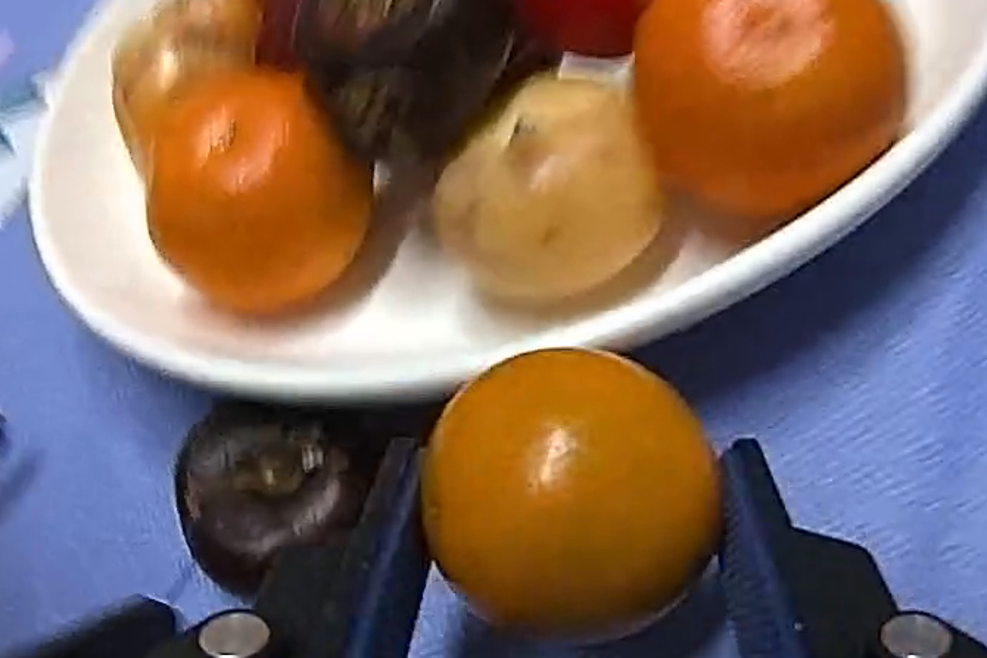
- the small orange fruit seen at x=572, y=513 width, estimated: 4 cm.
- more distant of the small orange fruit seen at x=572, y=513 / the white plate: The white plate.
- distance the small orange fruit seen at x=572, y=513 to the white plate seen at x=417, y=333: 8 cm.
